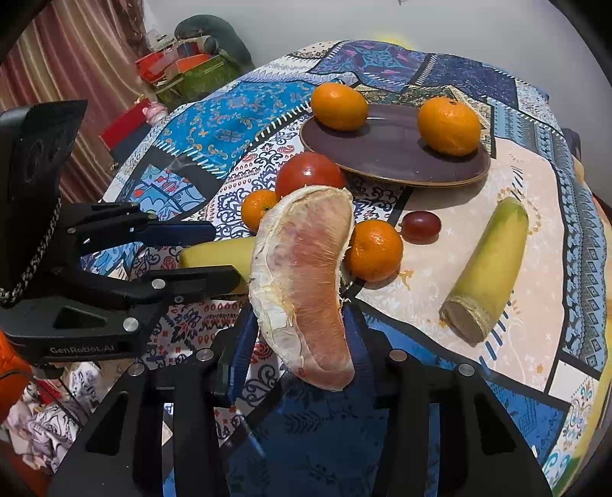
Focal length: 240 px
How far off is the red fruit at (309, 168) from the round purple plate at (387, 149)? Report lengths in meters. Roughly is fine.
Around 0.11 m
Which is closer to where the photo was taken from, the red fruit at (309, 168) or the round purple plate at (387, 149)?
The red fruit
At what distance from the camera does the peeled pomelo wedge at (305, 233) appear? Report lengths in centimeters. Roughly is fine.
Around 11 cm
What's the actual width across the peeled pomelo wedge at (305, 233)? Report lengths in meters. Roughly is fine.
Around 0.04 m
